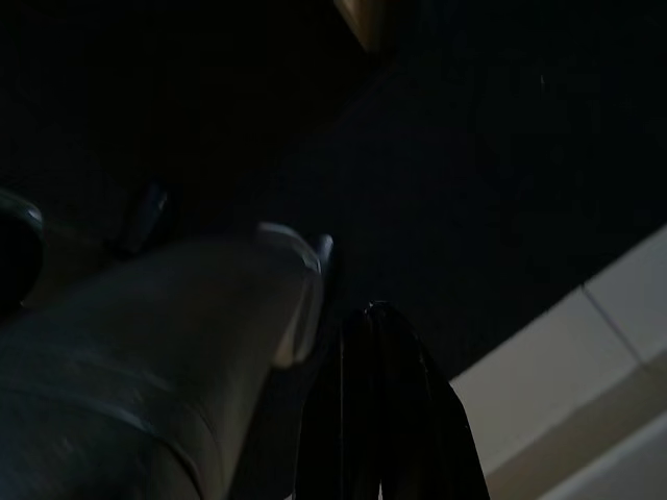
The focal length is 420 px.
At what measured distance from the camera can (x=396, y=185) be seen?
615mm

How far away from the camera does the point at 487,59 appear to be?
1.899 feet

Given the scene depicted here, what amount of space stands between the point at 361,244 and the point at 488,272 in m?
0.20

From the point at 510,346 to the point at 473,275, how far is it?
0.13 m

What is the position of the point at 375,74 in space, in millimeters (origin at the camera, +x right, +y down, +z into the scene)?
(56, -240, 583)

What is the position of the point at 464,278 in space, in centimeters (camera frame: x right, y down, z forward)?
(19.6, 5.0, 63.6)

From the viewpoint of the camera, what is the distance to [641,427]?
1.869 ft

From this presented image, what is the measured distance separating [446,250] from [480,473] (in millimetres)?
585

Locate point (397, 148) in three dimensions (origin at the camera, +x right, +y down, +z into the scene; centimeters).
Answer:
(9.0, -14.1, 60.5)

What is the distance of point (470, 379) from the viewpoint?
2.157ft

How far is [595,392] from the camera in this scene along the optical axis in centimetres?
63.7

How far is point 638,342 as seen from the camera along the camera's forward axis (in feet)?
2.02

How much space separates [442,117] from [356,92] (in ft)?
0.41

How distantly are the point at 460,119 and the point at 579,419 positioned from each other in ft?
1.59

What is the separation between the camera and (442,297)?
64.2cm

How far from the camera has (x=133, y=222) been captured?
0.62m

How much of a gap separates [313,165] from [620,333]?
1.709ft

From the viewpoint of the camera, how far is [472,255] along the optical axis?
24.84 inches
